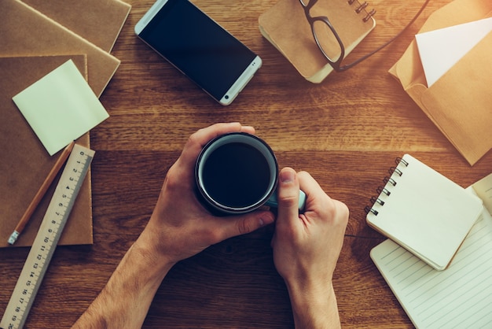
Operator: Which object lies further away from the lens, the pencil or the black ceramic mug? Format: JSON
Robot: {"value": "pencil"}
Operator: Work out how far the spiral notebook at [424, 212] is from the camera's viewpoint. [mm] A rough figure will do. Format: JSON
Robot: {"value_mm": 693}
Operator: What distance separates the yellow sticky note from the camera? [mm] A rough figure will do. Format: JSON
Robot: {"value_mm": 712}
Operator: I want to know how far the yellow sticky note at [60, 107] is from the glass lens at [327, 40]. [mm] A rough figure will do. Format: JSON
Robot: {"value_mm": 305}
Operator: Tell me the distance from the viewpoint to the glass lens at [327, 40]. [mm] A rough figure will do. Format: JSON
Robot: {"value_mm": 694}
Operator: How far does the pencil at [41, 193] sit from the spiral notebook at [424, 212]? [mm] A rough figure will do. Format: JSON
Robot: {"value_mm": 420}
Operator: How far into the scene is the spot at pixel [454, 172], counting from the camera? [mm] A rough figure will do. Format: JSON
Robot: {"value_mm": 703}
